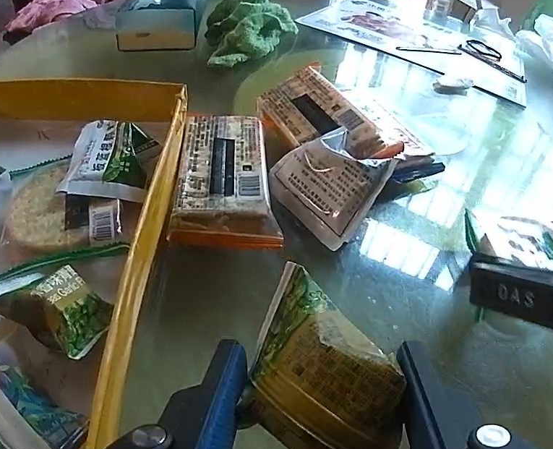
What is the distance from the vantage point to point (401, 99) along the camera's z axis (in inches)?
16.84

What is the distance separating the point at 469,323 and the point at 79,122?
0.316m

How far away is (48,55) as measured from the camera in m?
0.431

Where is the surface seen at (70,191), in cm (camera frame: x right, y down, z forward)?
(-11.9, -1.9, 23.8)

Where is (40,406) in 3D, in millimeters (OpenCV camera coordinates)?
(-100, 74, 156)

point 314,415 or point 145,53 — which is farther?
point 145,53

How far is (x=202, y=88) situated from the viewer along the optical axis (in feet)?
1.302

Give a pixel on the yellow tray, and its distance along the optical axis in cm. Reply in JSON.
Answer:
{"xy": [153, 188], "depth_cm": 22.1}

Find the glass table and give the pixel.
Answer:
[398,274]

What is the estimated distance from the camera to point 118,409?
15.5 cm

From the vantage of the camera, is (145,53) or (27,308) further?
(145,53)

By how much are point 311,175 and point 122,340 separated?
0.500 ft

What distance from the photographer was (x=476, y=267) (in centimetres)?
19.1

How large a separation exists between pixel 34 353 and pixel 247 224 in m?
0.136

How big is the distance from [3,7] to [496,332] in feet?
4.741

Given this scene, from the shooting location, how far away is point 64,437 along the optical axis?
0.142 meters

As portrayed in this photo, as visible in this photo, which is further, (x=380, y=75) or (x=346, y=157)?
(x=380, y=75)

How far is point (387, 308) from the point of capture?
26.8 cm

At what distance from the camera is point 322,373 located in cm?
9.7
